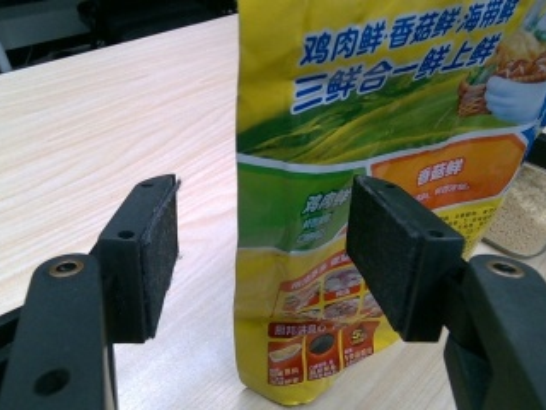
Operator: How far is point 367,149 from where the picture was taken in millimeters?
Robot: 92 millimeters
Operator: Estimate the real-world distance between point 0,204 and point 534,79. Use millimeters.
Robot: 312 millimeters
Operator: What is the distance between the camera and point 45,192 in millimeters?
Robot: 269 millimeters
Operator: Under 210 millimeters from the camera, point 459,65?
Robot: yes
Operator: Which object lies further away from the lens, point 359,50 or point 0,204?
Robot: point 0,204
